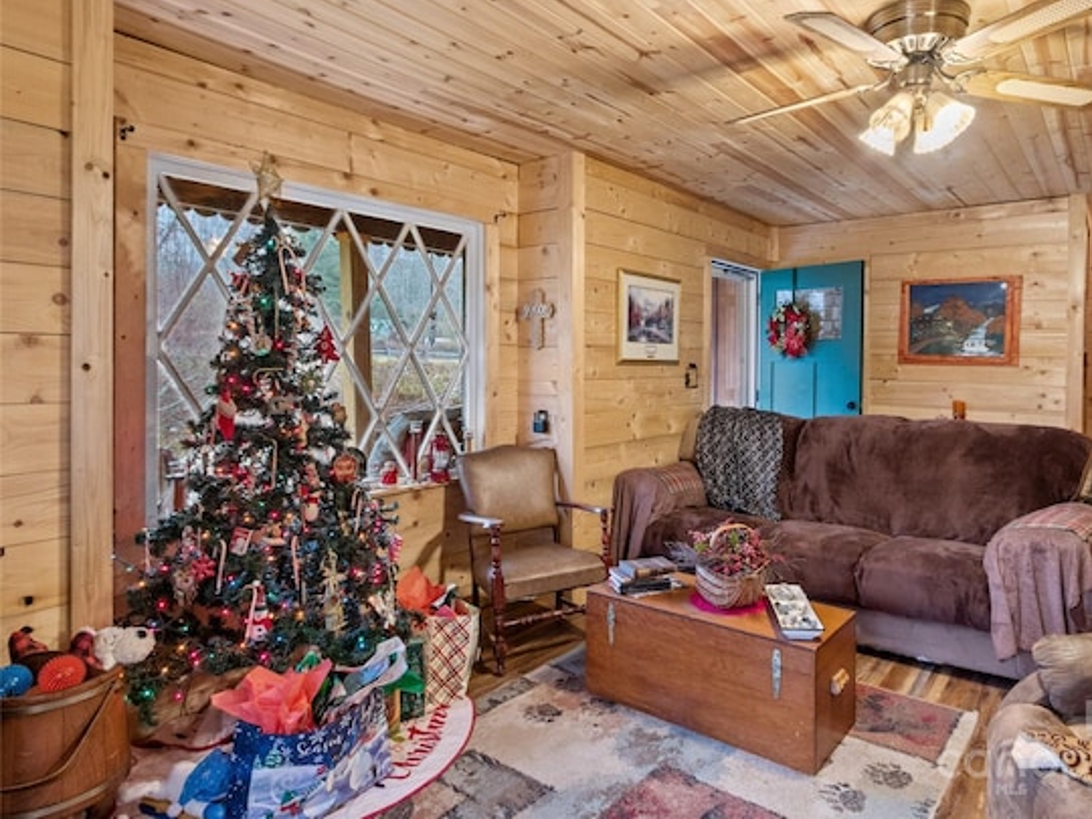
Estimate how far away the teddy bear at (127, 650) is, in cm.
188.3
